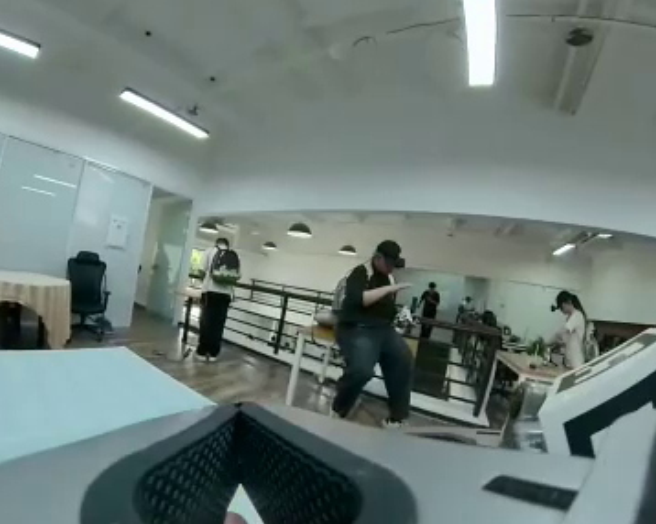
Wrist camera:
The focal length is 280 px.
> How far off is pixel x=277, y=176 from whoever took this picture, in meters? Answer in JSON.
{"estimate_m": 3.934}
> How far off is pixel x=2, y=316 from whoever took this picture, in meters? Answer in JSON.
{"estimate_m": 1.485}
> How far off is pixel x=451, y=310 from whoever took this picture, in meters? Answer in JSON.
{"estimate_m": 4.418}
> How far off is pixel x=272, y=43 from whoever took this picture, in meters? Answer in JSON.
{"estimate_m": 2.585}
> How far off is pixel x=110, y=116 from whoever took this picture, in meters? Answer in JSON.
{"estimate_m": 2.686}
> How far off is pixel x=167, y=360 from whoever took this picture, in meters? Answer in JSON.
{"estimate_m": 2.606}
